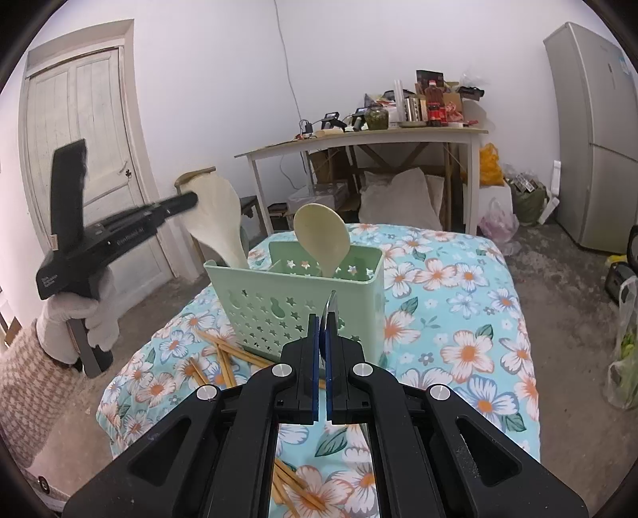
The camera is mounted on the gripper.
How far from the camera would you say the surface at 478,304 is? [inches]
11.4 in

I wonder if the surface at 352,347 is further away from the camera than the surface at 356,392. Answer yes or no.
Yes

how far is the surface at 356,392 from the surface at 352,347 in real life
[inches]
1.0 in

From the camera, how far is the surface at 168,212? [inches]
7.7 in

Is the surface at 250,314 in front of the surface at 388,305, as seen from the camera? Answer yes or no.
Yes

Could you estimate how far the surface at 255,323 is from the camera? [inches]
10.0 in

